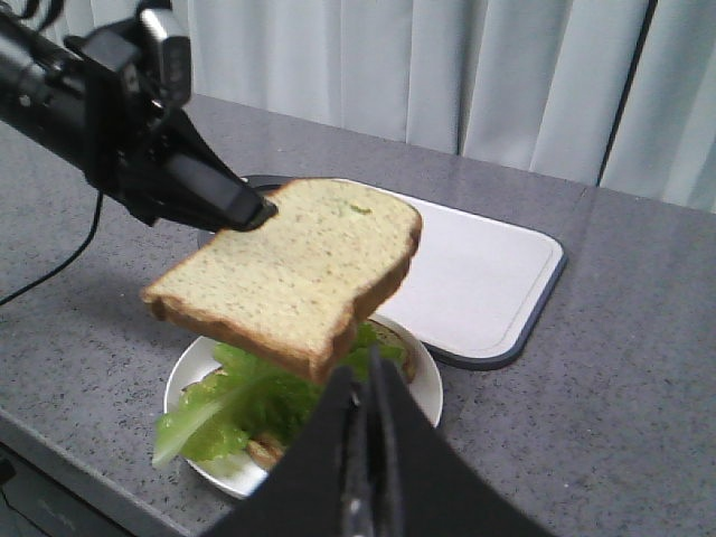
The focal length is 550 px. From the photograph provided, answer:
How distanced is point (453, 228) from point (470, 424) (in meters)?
0.271

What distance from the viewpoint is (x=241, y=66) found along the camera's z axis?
949 mm

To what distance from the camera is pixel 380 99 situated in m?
0.833

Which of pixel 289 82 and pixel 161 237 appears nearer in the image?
pixel 161 237

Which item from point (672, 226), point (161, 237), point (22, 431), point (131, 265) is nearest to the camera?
point (22, 431)

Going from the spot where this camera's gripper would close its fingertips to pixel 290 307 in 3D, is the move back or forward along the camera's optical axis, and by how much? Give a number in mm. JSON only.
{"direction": "forward", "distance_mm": 173}

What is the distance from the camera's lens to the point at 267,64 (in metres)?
0.921

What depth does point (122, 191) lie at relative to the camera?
36.2cm

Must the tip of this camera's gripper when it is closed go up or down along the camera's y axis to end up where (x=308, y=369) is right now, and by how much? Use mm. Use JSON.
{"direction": "down", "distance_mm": 24}

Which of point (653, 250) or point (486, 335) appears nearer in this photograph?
point (486, 335)

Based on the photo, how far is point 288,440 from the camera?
33.2cm

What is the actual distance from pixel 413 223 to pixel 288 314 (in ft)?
0.352

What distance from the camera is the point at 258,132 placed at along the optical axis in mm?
861

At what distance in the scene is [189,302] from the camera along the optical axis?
0.294m

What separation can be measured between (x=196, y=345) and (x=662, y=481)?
1.051 feet

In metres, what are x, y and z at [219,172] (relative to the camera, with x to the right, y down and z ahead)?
(-0.084, -0.052, 0.345)

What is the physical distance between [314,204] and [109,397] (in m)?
0.196

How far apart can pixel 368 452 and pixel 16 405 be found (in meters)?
0.366

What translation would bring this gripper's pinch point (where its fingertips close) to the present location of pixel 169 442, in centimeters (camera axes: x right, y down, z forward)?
(-10.0, 6.6, 17.5)

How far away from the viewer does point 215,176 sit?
0.343 metres

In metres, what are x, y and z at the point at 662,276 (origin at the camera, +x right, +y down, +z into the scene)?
(0.304, 0.021, 0.548)

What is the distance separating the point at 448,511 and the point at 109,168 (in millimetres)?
341

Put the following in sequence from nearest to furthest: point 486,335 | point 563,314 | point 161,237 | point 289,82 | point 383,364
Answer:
point 383,364 < point 486,335 < point 563,314 < point 161,237 < point 289,82

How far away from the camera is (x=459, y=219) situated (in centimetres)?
62.1

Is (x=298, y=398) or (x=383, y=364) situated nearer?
(x=383, y=364)

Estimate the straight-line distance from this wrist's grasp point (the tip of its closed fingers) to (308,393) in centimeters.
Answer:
23.7

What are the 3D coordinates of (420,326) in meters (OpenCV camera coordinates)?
(0.054, 0.058, 0.452)
